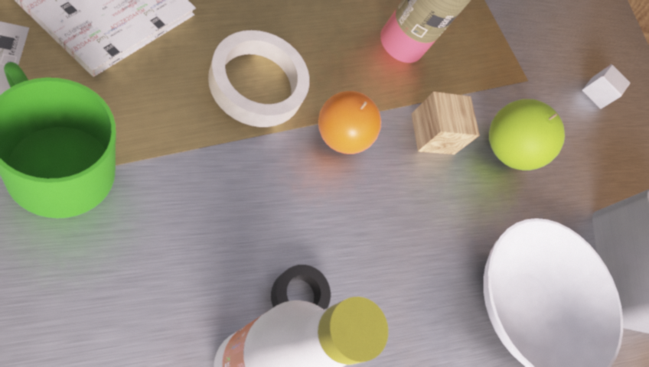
(1) distance camera the block at (445, 123)
Give it in centimetres. Answer in JSON.
Solution: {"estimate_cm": 56.1}
(2) Which is at less depth: the bowl at (552, 297) or the point at (21, 195)? Answer in JSON.
Solution: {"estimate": "point at (21, 195)"}
(3) Give the depth of the point at (408, 21) relative to the camera. Give it in centimetres. Answer in JSON.
Solution: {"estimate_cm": 59.1}
(4) Please verify whether the lens is less than 80 cm from the point at (163, 186). Answer in JSON.
Solution: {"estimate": true}
(5) Can you tell how far the point at (61, 86) is from the camera in centimetres? Answer in JSON.
Solution: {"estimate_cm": 40.4}
